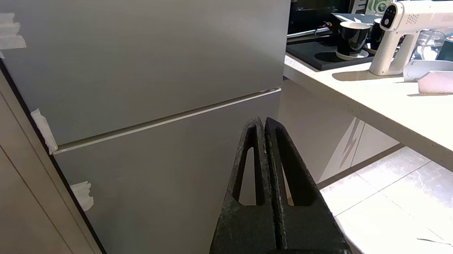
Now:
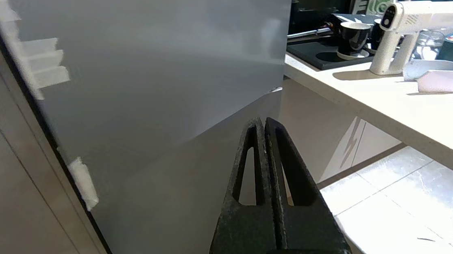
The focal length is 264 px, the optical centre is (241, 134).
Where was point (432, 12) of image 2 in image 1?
[433, 12]
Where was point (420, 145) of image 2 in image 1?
[421, 147]
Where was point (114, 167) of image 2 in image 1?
[110, 170]
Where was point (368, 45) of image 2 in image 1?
[367, 45]
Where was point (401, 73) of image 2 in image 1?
[401, 74]
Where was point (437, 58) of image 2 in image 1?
[437, 58]
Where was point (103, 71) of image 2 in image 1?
[98, 73]
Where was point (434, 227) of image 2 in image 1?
[433, 228]
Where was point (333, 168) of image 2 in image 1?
[333, 168]
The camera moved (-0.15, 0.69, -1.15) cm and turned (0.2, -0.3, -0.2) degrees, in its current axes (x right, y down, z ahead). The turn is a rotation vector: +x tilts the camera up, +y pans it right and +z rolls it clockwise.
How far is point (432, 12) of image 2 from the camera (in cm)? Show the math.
In image 1: (433, 12)
Lens distortion: small
Corrected for the turn = (433, 12) rotated by (-0.2, 0.3, 0.2) degrees = (435, 13)
Shift in x = 435 - 432 = 3 px, too small to triangulate
Estimated depth ≈ 67.0 cm
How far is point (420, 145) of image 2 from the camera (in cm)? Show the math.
In image 1: (421, 147)
Lens distortion: small
Corrected for the turn = (421, 147) rotated by (-0.2, 0.3, 0.2) degrees = (423, 149)
Shift in y = 149 - 145 = 4 px, too small to triangulate
Estimated depth ≈ 53.7 cm
